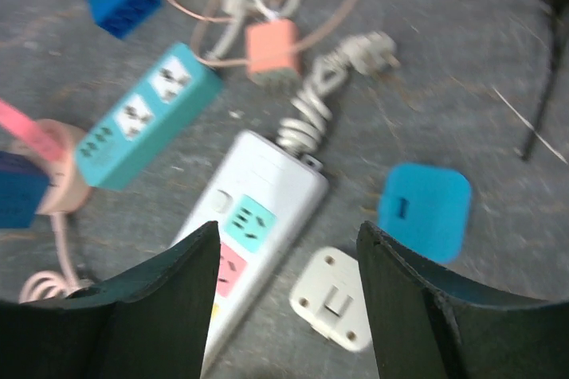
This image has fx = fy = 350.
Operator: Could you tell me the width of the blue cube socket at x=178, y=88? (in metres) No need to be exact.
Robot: 0.06 m
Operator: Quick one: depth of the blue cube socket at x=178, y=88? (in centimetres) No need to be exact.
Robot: 30 cm
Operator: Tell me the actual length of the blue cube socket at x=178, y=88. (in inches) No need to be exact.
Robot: 6 in
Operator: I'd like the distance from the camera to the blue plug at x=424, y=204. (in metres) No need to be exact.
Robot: 0.24 m
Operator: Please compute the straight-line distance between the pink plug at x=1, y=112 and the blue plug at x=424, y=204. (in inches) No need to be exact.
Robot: 14 in
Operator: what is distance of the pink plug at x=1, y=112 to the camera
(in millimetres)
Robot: 299 mm
